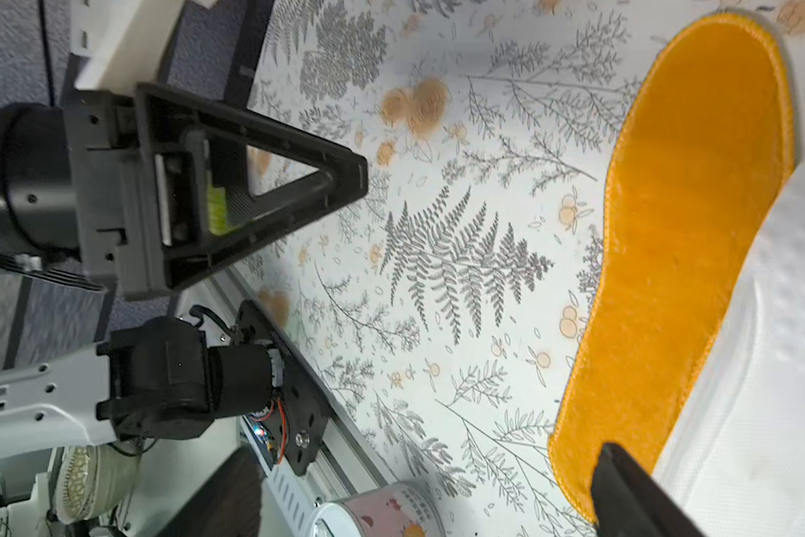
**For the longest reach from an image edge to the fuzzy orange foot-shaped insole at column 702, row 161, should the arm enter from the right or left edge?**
Left.

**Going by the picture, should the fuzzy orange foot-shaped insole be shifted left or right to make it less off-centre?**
Left.

